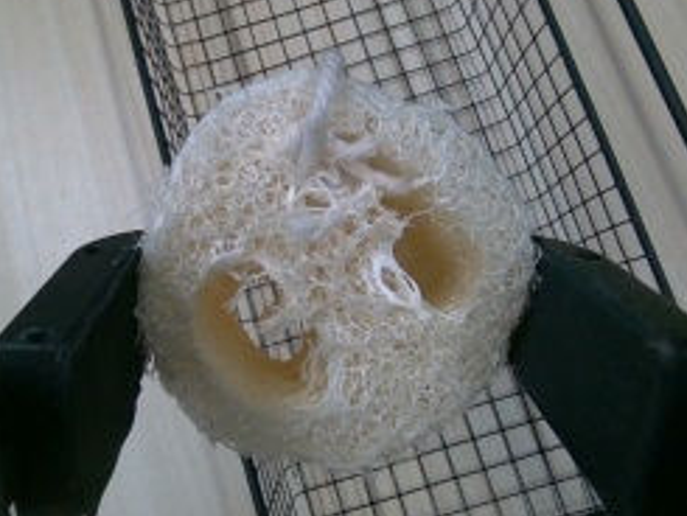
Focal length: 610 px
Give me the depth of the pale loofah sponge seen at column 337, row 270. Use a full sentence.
By my estimate, the pale loofah sponge seen at column 337, row 270 is 7.8 cm from the camera.
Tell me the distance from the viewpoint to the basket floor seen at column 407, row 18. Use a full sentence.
In camera coordinates, the basket floor seen at column 407, row 18 has a depth of 30.1 cm.
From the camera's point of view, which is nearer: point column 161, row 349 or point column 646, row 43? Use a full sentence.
Of point column 161, row 349 and point column 646, row 43, the shallower in depth is point column 161, row 349.
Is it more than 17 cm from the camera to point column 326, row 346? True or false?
False.
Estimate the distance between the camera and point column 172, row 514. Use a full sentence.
In camera coordinates, point column 172, row 514 has a depth of 27.0 cm.
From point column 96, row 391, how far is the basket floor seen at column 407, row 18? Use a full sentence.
The basket floor seen at column 407, row 18 lies at a distance from point column 96, row 391 of about 27.3 cm.
